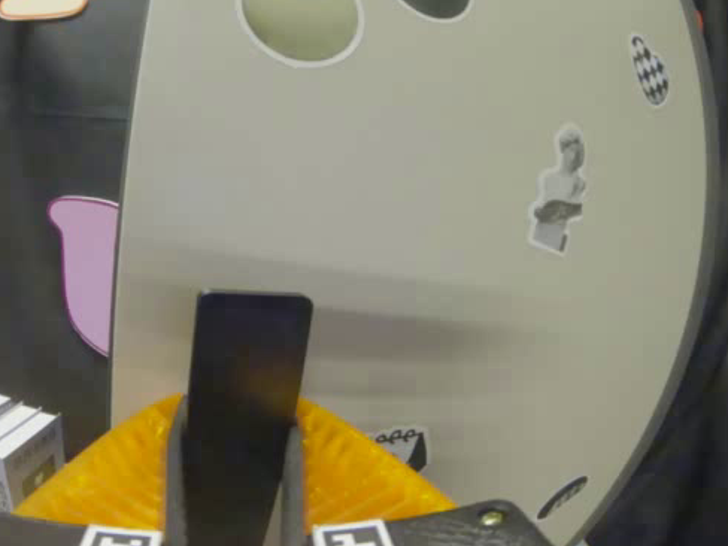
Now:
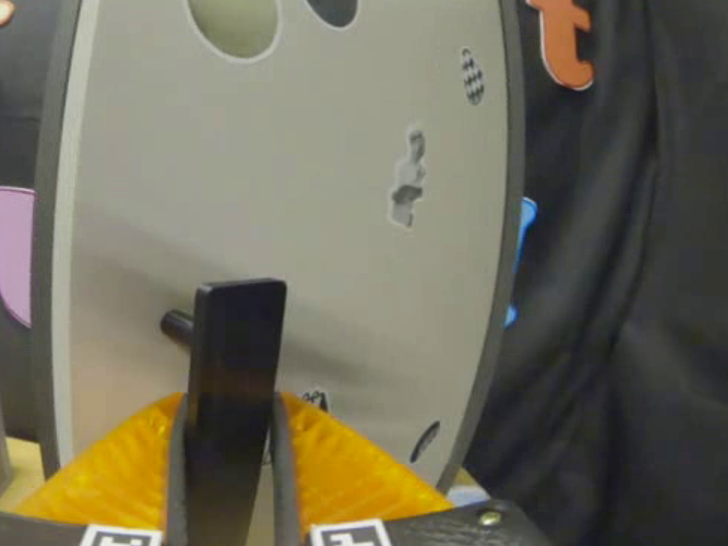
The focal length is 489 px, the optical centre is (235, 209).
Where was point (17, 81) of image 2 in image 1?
[94, 77]
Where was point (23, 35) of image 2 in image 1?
[99, 26]
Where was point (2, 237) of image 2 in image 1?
[74, 253]
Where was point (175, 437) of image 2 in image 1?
on the gripper
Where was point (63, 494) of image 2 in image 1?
on the gripper
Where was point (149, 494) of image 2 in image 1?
on the gripper
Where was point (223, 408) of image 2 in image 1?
on the gripper
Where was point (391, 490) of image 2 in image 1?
on the gripper
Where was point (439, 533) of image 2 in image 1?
on the gripper
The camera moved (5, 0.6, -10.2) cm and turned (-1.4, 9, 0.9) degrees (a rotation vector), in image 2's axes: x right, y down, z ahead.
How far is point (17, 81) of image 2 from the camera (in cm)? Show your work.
In image 1: (94, 77)
Lens distortion: too large to triangulate
Depth by eye ~ 78.2 cm
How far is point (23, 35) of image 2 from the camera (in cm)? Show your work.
In image 1: (99, 26)
Lens distortion: too large to triangulate
Depth by eye ~ 77.6 cm
